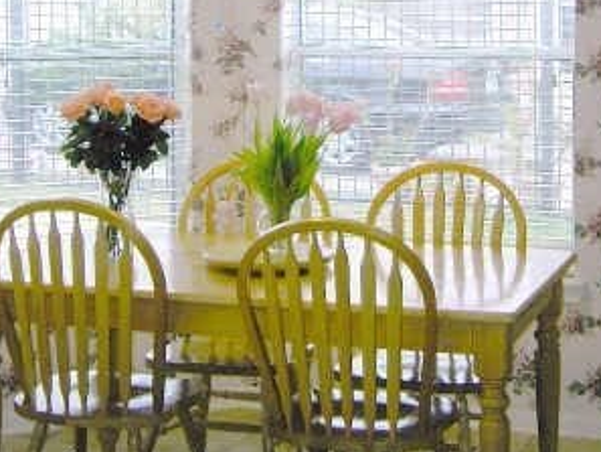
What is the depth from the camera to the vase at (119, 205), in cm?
403.1
